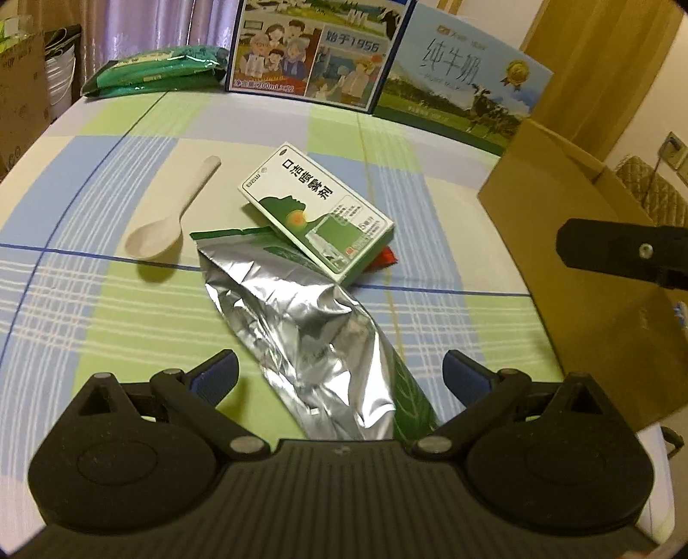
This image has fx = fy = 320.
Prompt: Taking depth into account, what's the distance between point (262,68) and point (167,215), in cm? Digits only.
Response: 27.9

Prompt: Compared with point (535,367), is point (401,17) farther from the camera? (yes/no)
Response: Yes.

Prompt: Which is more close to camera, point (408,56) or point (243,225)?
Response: point (243,225)

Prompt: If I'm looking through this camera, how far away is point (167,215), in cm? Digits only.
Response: 23.3

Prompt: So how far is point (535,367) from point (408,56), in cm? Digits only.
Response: 42.5

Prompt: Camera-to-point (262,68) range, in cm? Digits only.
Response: 37.2

